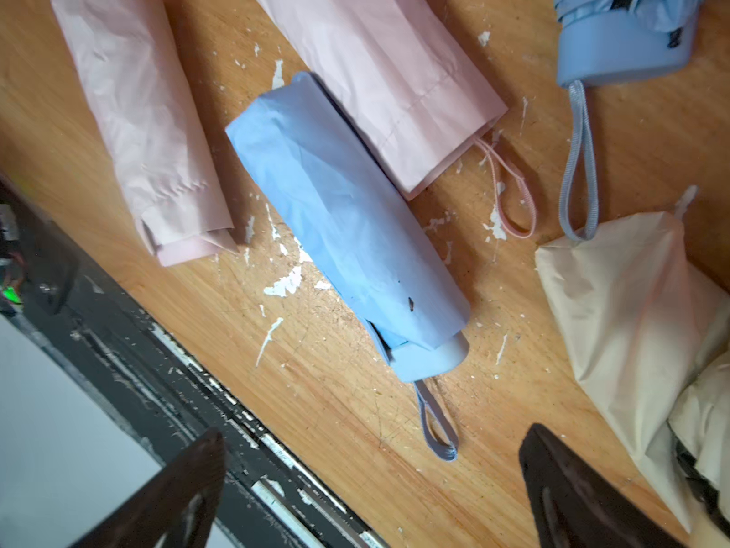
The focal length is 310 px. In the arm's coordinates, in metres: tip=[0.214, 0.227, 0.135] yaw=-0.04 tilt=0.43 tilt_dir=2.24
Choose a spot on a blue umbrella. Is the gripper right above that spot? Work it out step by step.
Blue umbrella: pixel (425, 353)
Going straight down, the gripper lands at: (417, 349)
Gap right in the picture ≈ 0.004 m
Gap up in the picture ≈ -0.002 m
Picture right, in the arm's axes = (cos(yaw), sin(yaw)) = (cos(-0.04), sin(-0.04)) = (0.999, -0.040)
Picture up, in the arm's axes = (-sin(yaw), cos(yaw)) = (0.040, 0.999)
Move = gap right × picture right + gap up × picture up = 0.004 × (0.999, -0.040) + (-0.002) × (0.040, 0.999) = (0.004, -0.002) m
Goal = tip + move = (0.214, 0.227) + (0.004, -0.002) = (0.218, 0.225) m
Length of the move = √(0.004² + (-0.002)²) = 0.004 m
Lined up (within 0.02 m)? 0.004 < 0.02, so yes
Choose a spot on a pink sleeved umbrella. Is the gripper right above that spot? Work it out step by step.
Pink sleeved umbrella: pixel (388, 80)
Going straight down, the gripper lands at: (417, 349)
Gap right in the picture ≈ -0.019 m
Gap up in the picture ≈ 0.128 m
Picture right, in the arm's axes = (cos(yaw), sin(yaw)) = (cos(-0.04), sin(-0.04)) = (0.999, -0.040)
Picture up, in the arm's axes = (-sin(yaw), cos(yaw)) = (0.040, 0.999)
Move = gap right × picture right + gap up × picture up = -0.019 × (0.999, -0.040) + 0.128 × (0.040, 0.999) = (-0.014, 0.129) m
Goal = tip + move = (0.214, 0.227) + (-0.014, 0.129) = (0.200, 0.356) m
Length of the move = √((-0.014)² + 0.129²) = 0.130 m
Lined up (within 0.02 m)? 0.130 ≥ 0.02, so no
